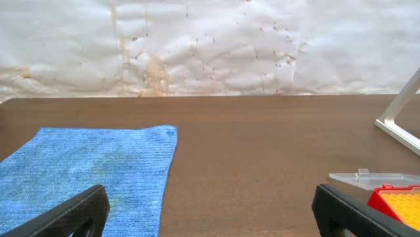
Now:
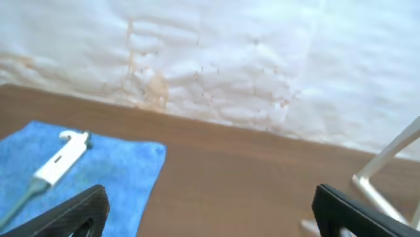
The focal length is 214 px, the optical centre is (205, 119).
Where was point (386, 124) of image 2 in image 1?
[406, 59]
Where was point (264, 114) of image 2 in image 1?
[271, 76]
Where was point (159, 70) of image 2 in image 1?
[154, 52]
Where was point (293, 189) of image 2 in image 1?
[314, 144]
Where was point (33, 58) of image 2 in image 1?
[28, 67]
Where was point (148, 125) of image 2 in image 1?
[155, 110]
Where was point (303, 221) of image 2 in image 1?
[331, 175]
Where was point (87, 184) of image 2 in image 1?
[104, 175]
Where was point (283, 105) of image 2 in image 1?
[290, 62]
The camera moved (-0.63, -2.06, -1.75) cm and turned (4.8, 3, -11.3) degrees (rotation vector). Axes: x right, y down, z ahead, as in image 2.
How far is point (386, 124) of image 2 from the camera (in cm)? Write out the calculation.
Match in image 1: (406, 59)
Lens distortion: small
Without the rotation = (406, 59) rotated by (-4.8, -3, 11.3) degrees = (389, 117)
Disparity in y = 117 - 124 = -7 px, too small to triangulate
Depth by eye: about 65.3 cm
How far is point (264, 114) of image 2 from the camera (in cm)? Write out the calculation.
Match in image 1: (271, 76)
Lens distortion: small
Without the rotation = (271, 76) rotated by (-4.8, -3, 11.3) degrees = (264, 107)
Disparity in y = 107 - 114 = -7 px, too small to triangulate
Depth by eye: about 63.9 cm
